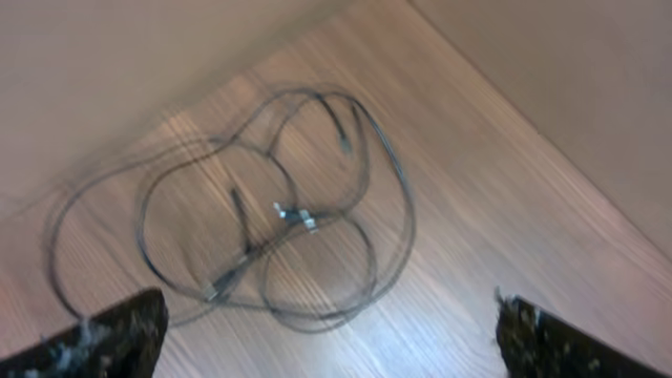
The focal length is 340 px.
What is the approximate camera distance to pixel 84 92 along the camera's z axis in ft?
1.231

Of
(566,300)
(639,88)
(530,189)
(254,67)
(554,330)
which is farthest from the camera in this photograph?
(254,67)

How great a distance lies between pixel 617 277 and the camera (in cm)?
44.0

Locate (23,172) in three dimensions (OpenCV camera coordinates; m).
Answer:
(-0.375, -0.021, 0.404)

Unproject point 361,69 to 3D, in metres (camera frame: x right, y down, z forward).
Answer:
(0.037, -0.180, 0.510)

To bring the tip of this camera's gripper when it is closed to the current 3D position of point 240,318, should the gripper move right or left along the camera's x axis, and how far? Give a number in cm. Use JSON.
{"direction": "left", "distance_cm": 11.4}

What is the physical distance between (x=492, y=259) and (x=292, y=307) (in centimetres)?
26.3

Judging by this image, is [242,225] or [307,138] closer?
[242,225]

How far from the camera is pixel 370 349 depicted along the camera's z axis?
1.327 feet

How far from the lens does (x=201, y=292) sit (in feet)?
1.362

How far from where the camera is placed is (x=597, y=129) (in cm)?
41.5

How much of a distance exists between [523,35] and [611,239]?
296 mm

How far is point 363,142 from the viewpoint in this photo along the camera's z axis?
1.569 feet

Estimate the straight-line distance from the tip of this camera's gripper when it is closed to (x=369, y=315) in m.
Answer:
0.344

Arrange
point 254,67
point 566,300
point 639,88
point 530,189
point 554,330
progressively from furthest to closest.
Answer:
point 254,67
point 530,189
point 566,300
point 639,88
point 554,330

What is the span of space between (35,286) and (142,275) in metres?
0.127

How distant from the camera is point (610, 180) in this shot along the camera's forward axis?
443 millimetres

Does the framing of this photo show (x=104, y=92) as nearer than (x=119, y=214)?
Yes

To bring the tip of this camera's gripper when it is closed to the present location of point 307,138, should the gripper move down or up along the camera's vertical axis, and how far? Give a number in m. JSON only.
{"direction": "up", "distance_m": 0.106}

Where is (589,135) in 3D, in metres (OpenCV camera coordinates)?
(0.322, -0.069, 0.430)

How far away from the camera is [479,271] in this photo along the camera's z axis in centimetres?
43.5

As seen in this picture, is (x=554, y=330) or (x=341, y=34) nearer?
(x=554, y=330)

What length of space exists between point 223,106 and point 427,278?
36.4 cm

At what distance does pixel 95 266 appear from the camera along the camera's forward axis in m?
0.419

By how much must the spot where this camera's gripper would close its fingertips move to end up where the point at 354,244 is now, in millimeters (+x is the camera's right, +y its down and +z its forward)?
(23, 36, 343)

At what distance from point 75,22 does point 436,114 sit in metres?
0.429

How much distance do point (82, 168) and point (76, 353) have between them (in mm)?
490
